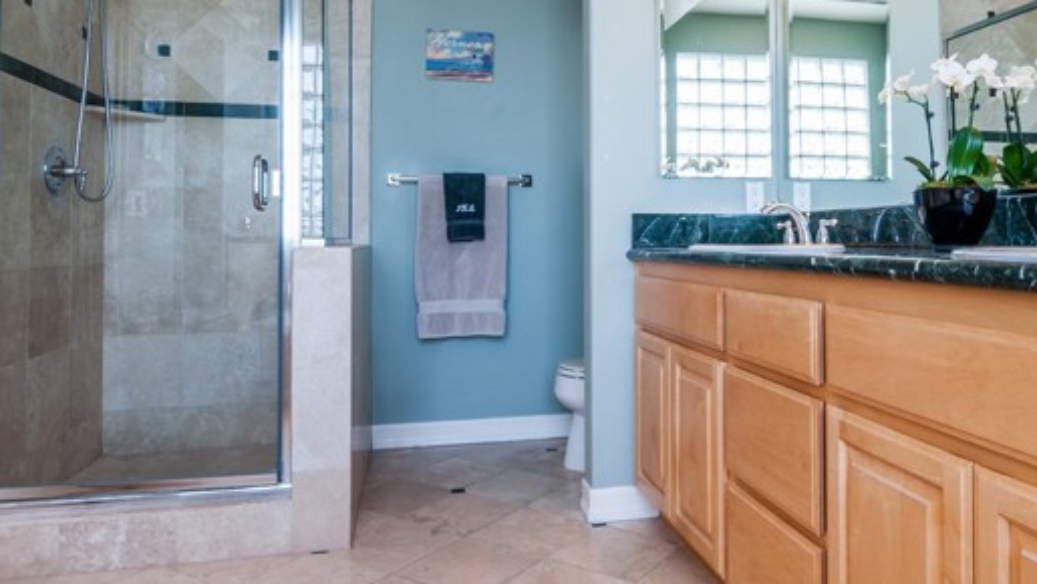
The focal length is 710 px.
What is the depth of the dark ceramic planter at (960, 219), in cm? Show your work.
Edge pixels: (914, 207), (995, 207)
True size: about 16.9 cm
Size in the image = 995 - 914 = 81 px
Depth = focal length * true size / size in the image = 710 * 16.9 / 81 = 148.1 cm
